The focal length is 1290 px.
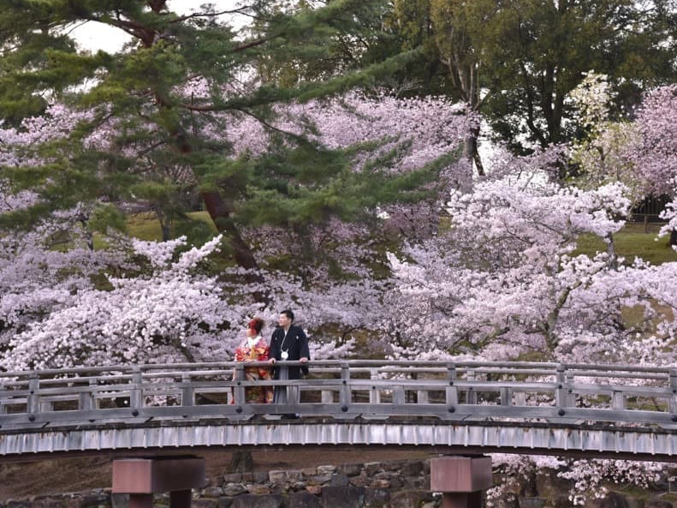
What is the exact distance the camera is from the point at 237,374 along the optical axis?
20172 mm

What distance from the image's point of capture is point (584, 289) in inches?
1069

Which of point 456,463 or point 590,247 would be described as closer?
point 456,463

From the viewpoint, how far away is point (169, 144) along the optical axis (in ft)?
108

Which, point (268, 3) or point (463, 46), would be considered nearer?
point (268, 3)

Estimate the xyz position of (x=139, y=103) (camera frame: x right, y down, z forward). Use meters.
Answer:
(-4.81, -3.63, 31.31)

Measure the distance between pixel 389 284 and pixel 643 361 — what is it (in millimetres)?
8994

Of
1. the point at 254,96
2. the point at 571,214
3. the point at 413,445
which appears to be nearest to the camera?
the point at 413,445

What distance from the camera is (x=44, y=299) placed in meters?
30.7

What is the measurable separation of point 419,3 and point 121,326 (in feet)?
79.6

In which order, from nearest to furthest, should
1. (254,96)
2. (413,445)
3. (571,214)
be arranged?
1. (413,445)
2. (571,214)
3. (254,96)

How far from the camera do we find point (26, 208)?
103ft

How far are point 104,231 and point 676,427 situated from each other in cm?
1625

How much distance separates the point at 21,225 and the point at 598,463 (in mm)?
14652

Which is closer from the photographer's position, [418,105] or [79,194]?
[79,194]

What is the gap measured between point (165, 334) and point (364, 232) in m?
9.61

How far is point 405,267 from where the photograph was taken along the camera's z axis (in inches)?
1136

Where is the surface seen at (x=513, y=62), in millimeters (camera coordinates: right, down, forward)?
(6740, -7332, 49583)

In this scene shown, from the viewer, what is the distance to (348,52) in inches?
1992

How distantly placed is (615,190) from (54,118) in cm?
1763

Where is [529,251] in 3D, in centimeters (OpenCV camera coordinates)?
(416, -6, 2815)

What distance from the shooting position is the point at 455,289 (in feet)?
93.7

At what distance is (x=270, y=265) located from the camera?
38.0 m
